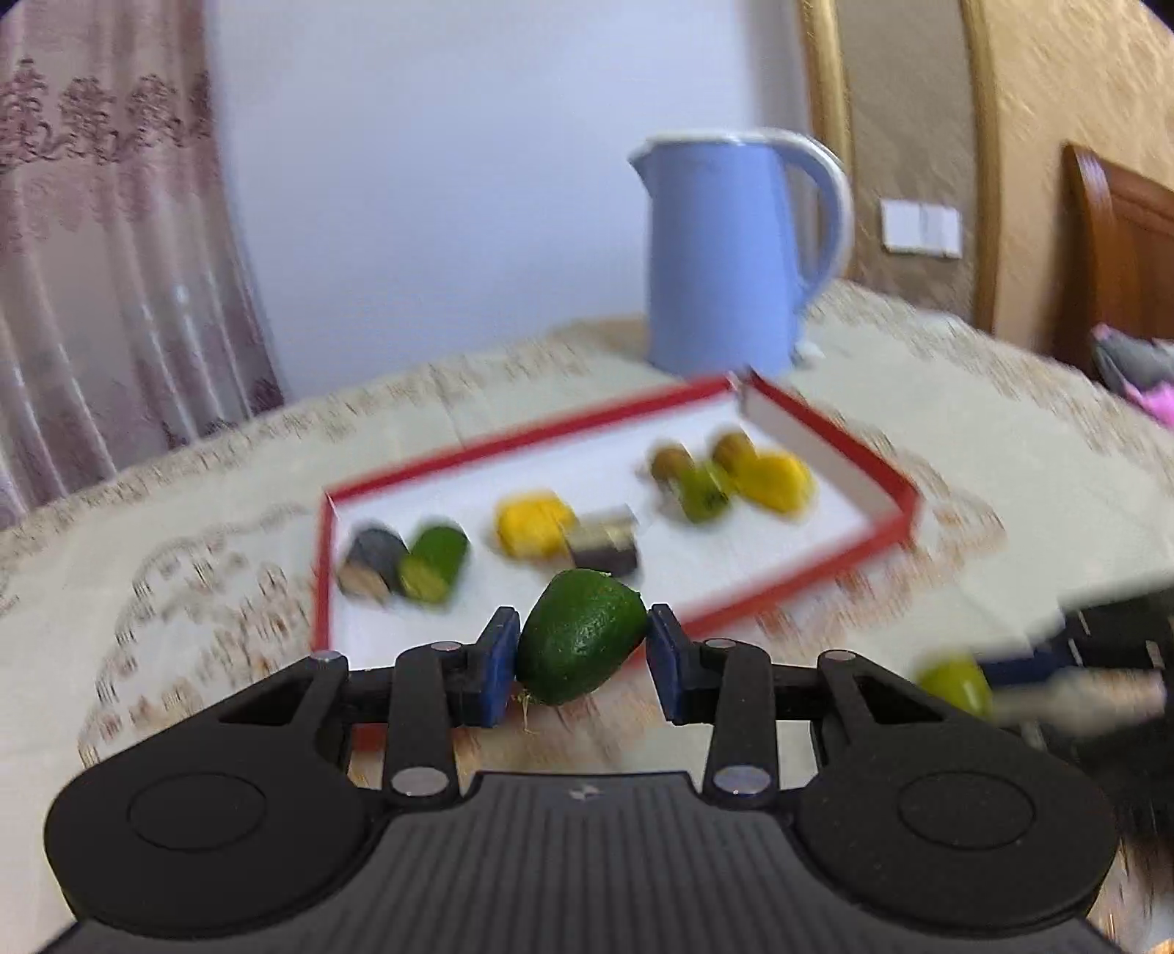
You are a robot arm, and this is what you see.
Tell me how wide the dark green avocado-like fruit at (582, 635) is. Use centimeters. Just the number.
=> 3
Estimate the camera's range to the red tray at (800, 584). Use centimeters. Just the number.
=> 25
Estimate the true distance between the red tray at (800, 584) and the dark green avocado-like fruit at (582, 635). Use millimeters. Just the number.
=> 153
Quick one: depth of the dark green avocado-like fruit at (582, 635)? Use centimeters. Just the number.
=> 14
